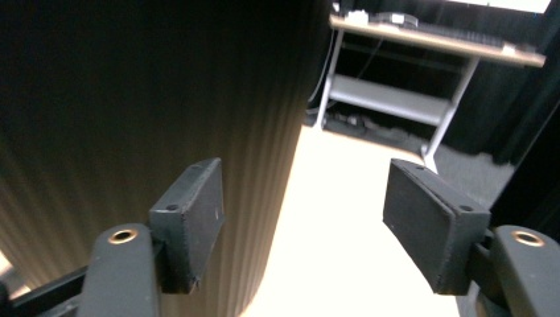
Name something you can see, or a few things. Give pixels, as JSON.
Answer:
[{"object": "bin wall", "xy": [131, 99]}]

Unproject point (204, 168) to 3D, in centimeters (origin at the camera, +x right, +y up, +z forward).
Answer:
(-2.3, -0.3, 8.9)

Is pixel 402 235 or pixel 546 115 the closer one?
pixel 402 235

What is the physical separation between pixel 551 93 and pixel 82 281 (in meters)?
2.277

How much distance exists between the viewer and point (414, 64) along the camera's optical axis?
5.652ft

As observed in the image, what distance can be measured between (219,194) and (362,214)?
1.008 ft

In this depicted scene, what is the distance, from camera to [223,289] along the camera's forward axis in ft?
0.637

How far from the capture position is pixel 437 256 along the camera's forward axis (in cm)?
7.4

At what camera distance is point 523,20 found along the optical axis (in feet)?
5.001

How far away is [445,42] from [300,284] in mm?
1363

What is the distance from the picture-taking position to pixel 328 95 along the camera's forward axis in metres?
1.855

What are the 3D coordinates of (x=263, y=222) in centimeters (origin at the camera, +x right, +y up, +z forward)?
(-1.1, -4.3, 19.0)

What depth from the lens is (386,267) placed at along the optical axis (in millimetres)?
305

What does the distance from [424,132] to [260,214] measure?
2094 millimetres

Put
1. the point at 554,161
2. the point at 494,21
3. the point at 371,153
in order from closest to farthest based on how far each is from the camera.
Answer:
the point at 371,153, the point at 554,161, the point at 494,21

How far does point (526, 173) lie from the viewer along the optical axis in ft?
3.591

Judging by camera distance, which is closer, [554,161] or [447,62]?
[554,161]

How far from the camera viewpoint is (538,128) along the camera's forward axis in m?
1.742
